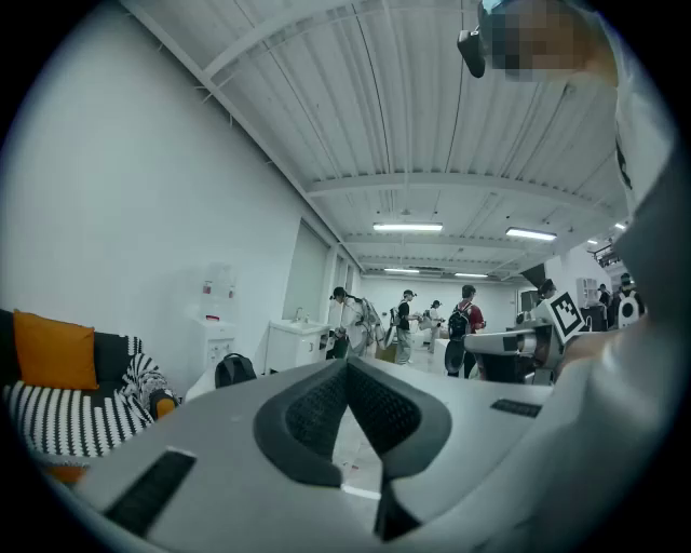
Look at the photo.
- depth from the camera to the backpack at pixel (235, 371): 97 centimeters
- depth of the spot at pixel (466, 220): 253 centimeters
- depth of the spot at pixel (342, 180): 208 centimeters
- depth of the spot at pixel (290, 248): 233 centimeters
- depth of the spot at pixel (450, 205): 226 centimeters
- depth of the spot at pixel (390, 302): 517 centimeters
